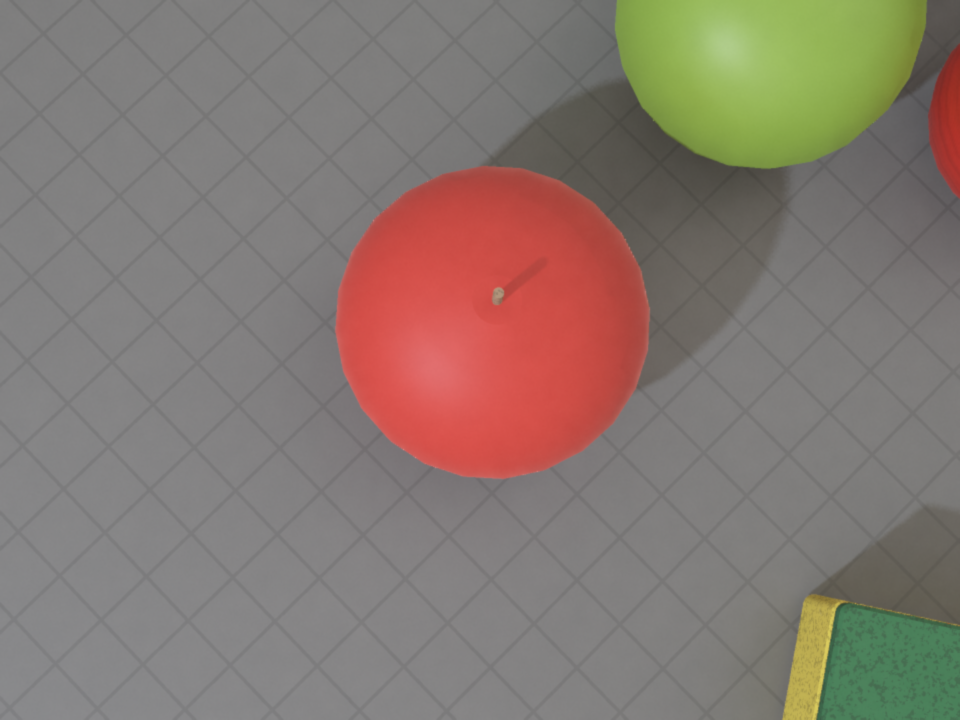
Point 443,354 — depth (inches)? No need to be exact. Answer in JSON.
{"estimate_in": 12}
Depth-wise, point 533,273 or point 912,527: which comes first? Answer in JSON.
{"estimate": "point 533,273"}
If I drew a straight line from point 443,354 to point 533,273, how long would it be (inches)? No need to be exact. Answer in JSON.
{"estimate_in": 1}
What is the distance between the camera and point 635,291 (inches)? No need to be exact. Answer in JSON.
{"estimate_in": 13}
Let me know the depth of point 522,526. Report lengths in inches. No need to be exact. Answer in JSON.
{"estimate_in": 15}
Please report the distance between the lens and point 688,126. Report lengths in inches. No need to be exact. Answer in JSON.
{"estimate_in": 14}
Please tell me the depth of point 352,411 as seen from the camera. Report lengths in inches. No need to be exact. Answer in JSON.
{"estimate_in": 15}
